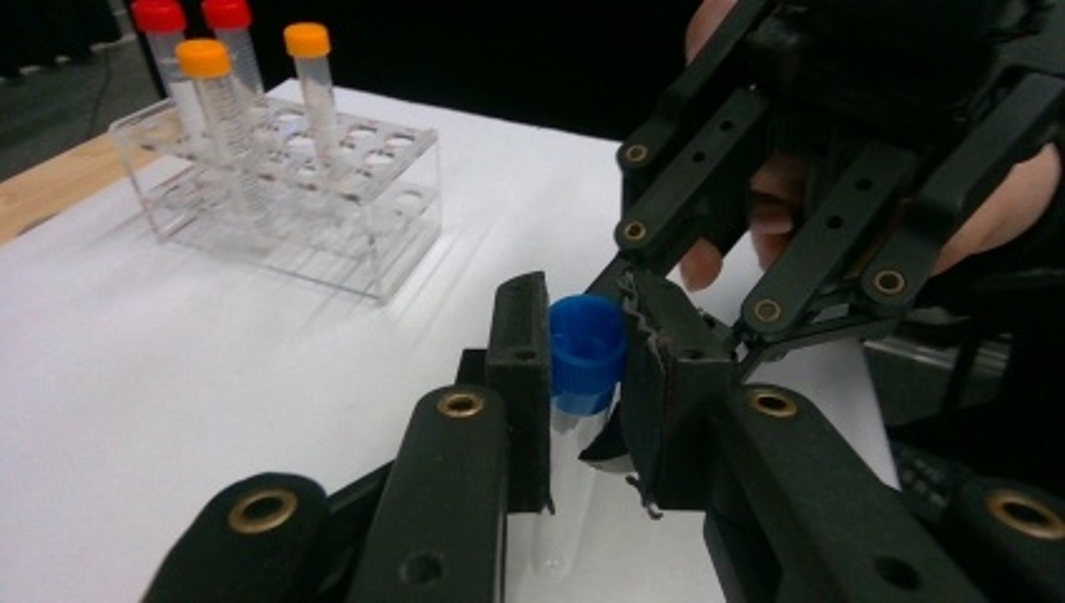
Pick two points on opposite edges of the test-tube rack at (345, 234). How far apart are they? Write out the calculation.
Physical size ≈ 9.7 cm
Opposite edges: (258, 262), (291, 104)
Apparent size = √((291 − 258)² + (262 − 104)²) = 161 px
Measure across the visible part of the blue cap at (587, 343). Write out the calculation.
Physical size ≈ 2.1 cm
Opposite edges: (587, 295), (587, 413)
Apparent size = 413 − 295 = 118 px
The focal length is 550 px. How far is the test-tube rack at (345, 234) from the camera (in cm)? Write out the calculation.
Depth = focal length × physical size ÷ apparent size = 550 × 9.7 ÷ 161 = 33.1 cm
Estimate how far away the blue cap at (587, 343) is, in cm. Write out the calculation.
Depth = focal length × physical size ÷ apparent size = 550 × 2.1 ÷ 118 = 9.8 cm
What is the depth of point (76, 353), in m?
0.265
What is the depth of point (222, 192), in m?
0.328
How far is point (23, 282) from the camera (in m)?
0.297
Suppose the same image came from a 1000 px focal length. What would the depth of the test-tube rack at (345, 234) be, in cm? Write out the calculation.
Depth = focal length × physical size ÷ apparent size = 1000 × 9.7 ÷ 161 = 60.2 cm
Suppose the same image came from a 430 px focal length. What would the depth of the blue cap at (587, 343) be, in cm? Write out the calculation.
Depth = focal length × physical size ÷ apparent size = 430 × 2.1 ÷ 118 = 7.7 cm
